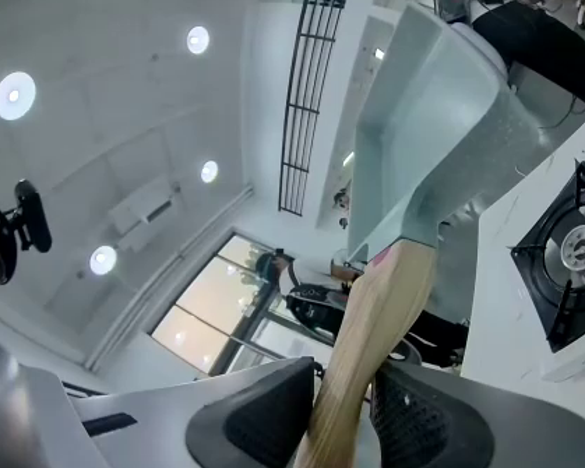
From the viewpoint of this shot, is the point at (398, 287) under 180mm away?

yes

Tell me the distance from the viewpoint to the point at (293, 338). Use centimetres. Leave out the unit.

427.4

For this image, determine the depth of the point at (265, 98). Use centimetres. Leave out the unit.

456.1

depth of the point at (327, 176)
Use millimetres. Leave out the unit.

5095

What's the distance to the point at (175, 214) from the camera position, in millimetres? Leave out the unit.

5083

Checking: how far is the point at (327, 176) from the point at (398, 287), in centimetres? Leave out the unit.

527.9

